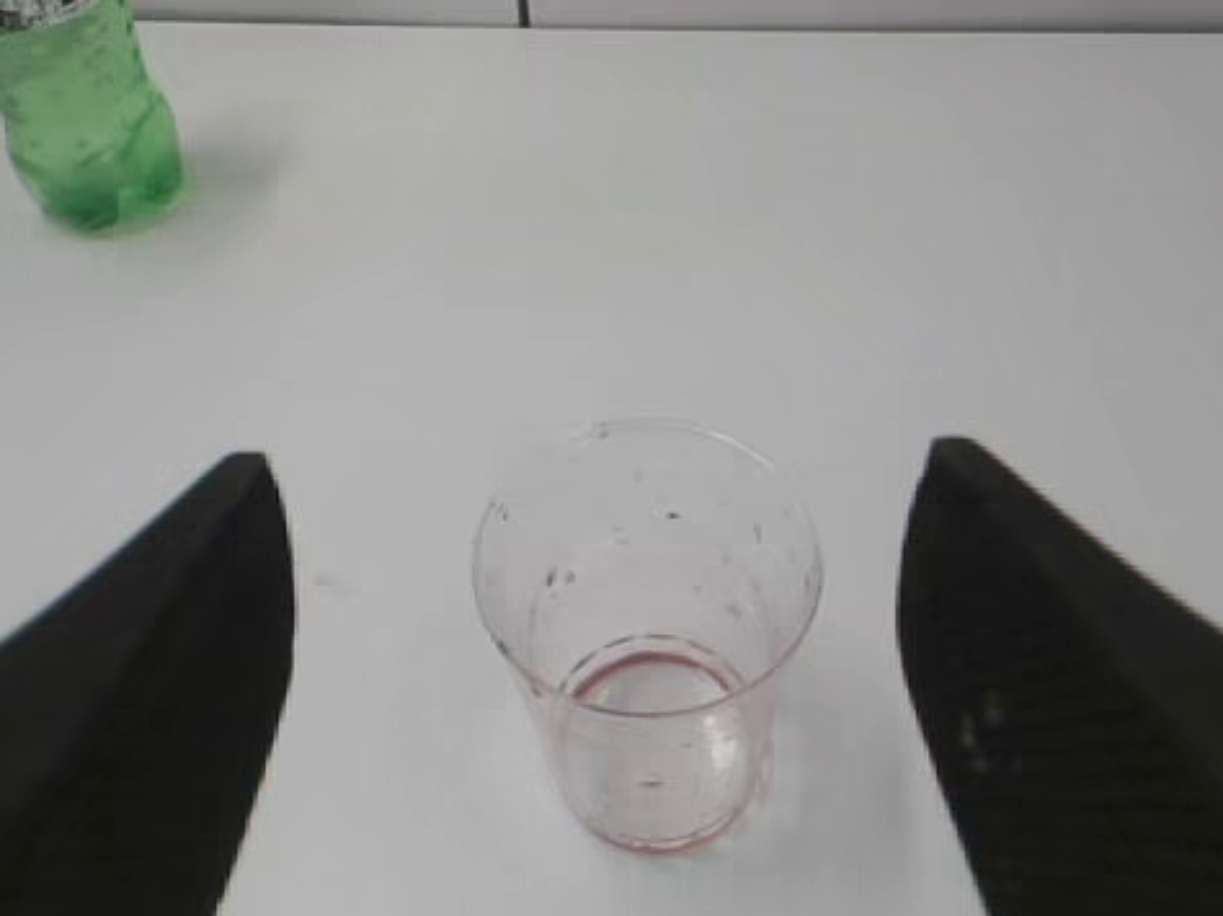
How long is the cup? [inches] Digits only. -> 4
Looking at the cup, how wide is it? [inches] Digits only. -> 3
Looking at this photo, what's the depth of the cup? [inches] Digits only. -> 14
